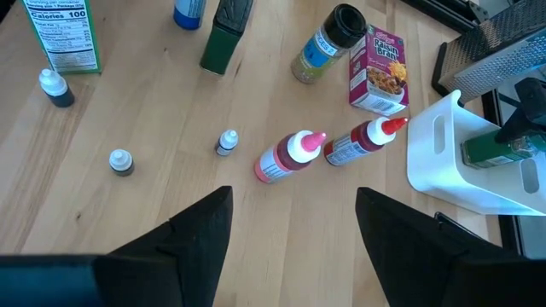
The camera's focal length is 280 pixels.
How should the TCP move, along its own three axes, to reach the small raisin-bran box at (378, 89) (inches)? 5.3 to the right; 0.1 up; 11.5 forward
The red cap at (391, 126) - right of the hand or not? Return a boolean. true
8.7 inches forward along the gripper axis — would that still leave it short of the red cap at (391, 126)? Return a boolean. false
